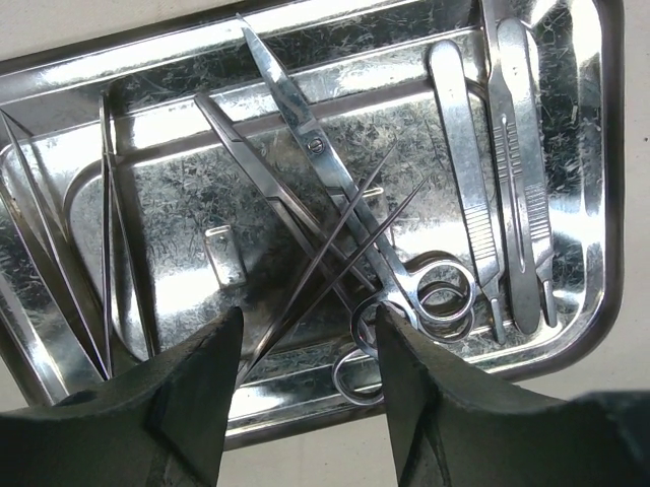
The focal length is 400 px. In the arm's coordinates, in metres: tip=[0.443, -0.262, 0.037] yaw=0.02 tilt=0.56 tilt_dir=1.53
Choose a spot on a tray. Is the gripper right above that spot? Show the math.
Tray: at (217, 251)
Going straight down, the gripper lands at: (309, 296)
Error right in the image ≈ -0.036 m
Error up in the image ≈ 0.020 m
Image right, in the arm's axes = (cos(yaw), sin(yaw)) = (cos(0.02), sin(0.02)) = (1.000, 0.020)
Image up, in the arm's axes = (-sin(yaw), cos(yaw)) = (-0.020, 1.000)
Move = error right × image right + error up × image up = -0.036 × (1.000, 0.020) + 0.020 × (-0.020, 1.000) = (-0.036, 0.019) m
New position = tip + move = (0.443, -0.262) + (-0.036, 0.019) = (0.407, -0.243) m
Length of the move = √((-0.036)² + 0.019²) = 0.041 m
Lined up (within 0.02 m)? 0.041 ≥ 0.02, so no
